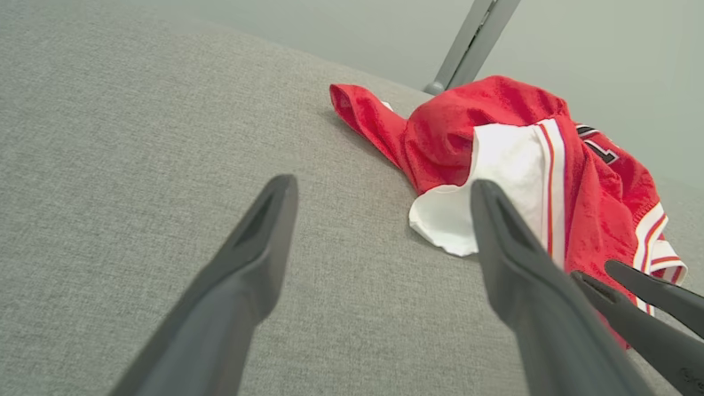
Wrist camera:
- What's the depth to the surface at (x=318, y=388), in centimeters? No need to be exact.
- 21 centimeters or so.
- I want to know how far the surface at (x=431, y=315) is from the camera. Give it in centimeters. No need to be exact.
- Estimated at 26 centimeters.
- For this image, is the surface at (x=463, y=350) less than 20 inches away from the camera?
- yes
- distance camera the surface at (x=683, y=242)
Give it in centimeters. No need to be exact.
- The depth is 43 centimeters.
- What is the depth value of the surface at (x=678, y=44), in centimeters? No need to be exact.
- Roughly 76 centimeters.
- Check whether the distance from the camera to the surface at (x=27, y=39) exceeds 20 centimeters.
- yes
